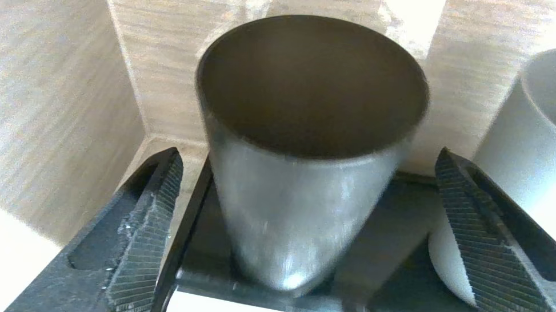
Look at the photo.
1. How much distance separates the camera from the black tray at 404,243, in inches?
The camera is 8.4 in from the black tray at 404,243.
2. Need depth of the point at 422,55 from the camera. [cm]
Its depth is about 20.7 cm.
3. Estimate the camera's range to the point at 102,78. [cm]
Somewhere near 20.8 cm.
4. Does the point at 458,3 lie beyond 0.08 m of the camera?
yep
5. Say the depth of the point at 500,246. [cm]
Maybe 8.3 cm.
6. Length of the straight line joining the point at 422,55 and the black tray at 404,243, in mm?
Roughly 108 mm.
